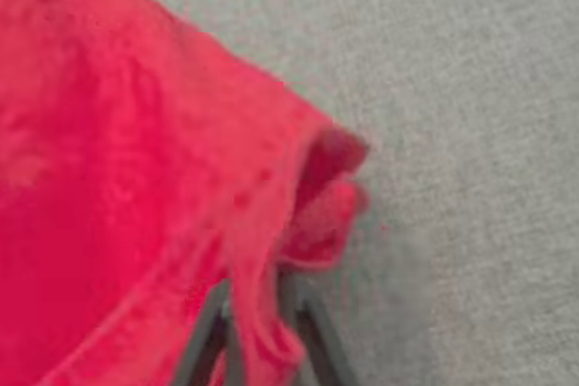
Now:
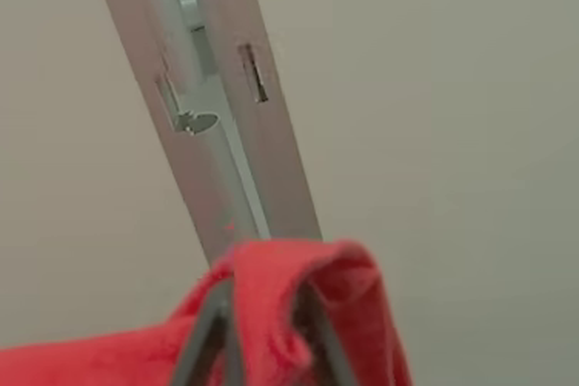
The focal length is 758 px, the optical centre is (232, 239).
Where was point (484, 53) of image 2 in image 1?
out of view
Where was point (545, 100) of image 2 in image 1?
out of view
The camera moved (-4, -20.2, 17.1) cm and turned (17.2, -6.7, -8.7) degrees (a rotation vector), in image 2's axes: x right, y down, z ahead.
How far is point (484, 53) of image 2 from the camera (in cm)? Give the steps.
Match in image 1: out of view, so can't triangulate
Estimated depth ≈ 30.8 cm
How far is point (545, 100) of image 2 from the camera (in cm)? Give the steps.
Match in image 1: out of view, so can't triangulate
Estimated depth ≈ 31.3 cm
